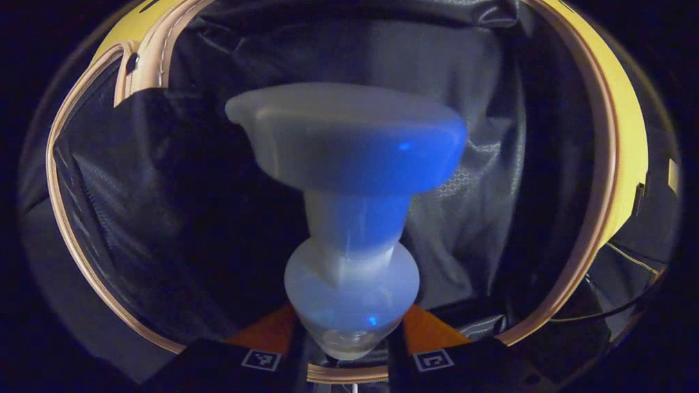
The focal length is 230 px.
> In the actual world, point <430, 208> is how far from point <201, 113>? I need it in millimetres.
155 millimetres
> which of point <492, 145> and point <201, 113> does the camera see from farther away
point <492, 145>
> Tell me if point <326, 41> is farther away than point <430, 208>. Yes or no?
no
> Find the depth of point <299, 60>. I need it in millimetres.
98 millimetres
> If I'm looking through this camera, how far away is point <412, 237>? I need it in millimetres.
138 millimetres
> How far does the camera sit from point <258, 193>? I need it in millimetres.
115 millimetres
